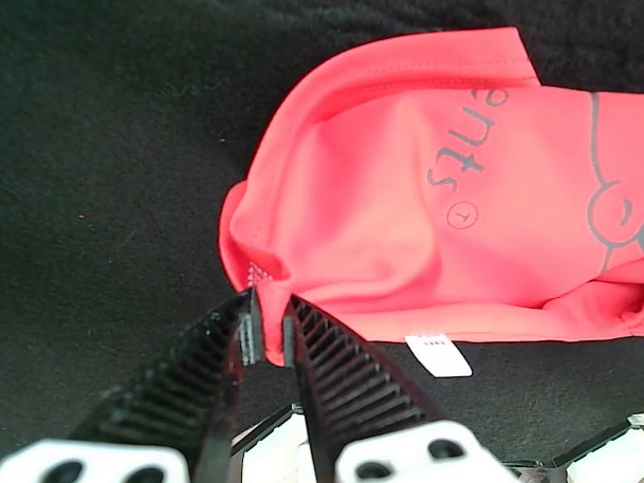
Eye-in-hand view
The z-distance from the camera to the spot at pixel (x=240, y=150) is 20.0 centimetres.
Of the spot at pixel (x=29, y=387) and the spot at pixel (x=50, y=97), the one with the larger depth is the spot at pixel (x=29, y=387).
Along the camera's viewing axis, the spot at pixel (x=169, y=175) is 20.1 centimetres out.
Looking through the camera, the spot at pixel (x=209, y=28) is about 17.9 centimetres away.
Judging by eye, the spot at pixel (x=570, y=125) is 18.6 centimetres from the camera.
The spot at pixel (x=175, y=106) lies at roughly 19.1 centimetres from the camera.
